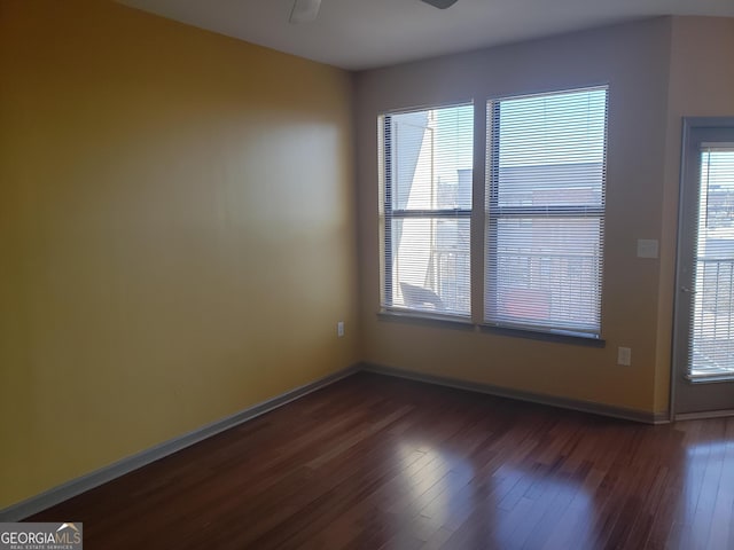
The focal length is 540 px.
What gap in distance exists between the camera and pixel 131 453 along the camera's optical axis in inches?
121

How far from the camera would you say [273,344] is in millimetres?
3953

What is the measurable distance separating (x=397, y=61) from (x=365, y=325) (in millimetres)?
2226

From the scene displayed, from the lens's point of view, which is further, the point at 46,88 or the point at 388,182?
the point at 388,182

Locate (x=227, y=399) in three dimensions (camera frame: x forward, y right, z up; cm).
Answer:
(364, -94, -84)

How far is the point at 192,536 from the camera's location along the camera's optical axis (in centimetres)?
244

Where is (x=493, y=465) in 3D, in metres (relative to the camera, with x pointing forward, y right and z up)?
(3.04, 0.71, -1.08)

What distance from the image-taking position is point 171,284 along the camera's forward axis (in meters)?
3.23

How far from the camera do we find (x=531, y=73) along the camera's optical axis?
12.2 feet

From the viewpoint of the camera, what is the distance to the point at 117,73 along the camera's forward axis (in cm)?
289

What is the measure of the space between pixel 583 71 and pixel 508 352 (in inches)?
79.3

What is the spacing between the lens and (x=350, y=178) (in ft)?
15.1

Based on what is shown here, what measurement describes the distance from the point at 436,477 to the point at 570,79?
2.67m

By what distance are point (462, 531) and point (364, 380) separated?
2.21m

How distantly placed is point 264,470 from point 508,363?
6.50 feet

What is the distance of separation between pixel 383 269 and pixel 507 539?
8.70ft

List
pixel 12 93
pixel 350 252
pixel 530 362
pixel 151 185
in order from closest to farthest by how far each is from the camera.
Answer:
pixel 12 93 → pixel 151 185 → pixel 530 362 → pixel 350 252

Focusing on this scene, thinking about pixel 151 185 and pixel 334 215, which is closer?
pixel 151 185

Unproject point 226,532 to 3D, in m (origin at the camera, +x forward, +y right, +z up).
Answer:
(2.47, -0.64, -1.18)

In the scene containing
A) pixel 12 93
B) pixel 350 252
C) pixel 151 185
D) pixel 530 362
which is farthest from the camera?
pixel 350 252

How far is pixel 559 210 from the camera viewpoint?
3750 millimetres

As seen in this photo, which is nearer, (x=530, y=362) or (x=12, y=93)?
(x=12, y=93)

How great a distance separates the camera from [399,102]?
4.35 metres
